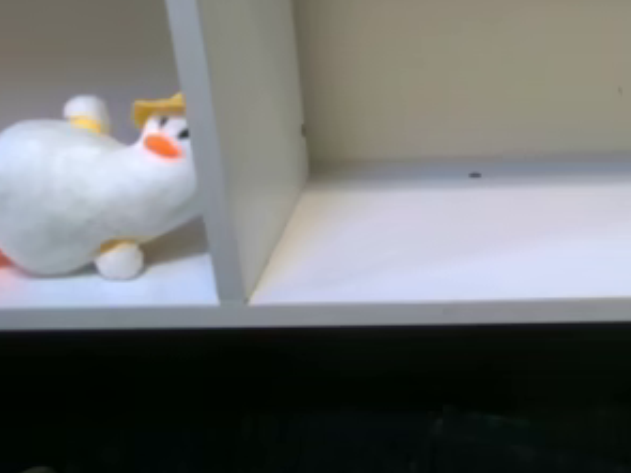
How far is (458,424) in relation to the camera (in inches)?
13.28

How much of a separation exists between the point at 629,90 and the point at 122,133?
12.34 inches

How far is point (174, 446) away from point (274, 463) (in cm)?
5.5

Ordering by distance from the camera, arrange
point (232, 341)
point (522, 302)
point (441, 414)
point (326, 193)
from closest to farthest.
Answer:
1. point (522, 302)
2. point (441, 414)
3. point (232, 341)
4. point (326, 193)

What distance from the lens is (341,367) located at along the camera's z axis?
0.383 meters

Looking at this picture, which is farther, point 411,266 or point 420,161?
point 420,161

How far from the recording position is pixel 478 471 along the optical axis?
0.311m

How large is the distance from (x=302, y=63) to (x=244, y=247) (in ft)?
0.586

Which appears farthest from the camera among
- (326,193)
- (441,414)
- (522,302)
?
(326,193)

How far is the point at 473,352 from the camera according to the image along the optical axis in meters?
0.360

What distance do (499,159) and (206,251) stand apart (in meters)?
0.216

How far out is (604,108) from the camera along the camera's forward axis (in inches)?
17.63

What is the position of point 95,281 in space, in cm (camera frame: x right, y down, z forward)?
(-10.5, 2.2, 35.3)

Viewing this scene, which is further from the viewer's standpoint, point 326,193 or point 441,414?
point 326,193

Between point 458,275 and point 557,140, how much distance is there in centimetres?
17.8

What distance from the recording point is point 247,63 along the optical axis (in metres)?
0.346

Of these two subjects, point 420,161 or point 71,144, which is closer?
point 71,144

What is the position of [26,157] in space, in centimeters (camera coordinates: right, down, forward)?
(-13.3, -3.6, 34.8)

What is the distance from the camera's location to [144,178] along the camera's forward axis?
1.129 feet

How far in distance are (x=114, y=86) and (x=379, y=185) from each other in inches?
7.33

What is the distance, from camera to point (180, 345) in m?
0.403

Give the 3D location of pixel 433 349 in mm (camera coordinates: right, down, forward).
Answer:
(63, 61, 366)

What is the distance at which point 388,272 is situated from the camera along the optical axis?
0.344 meters
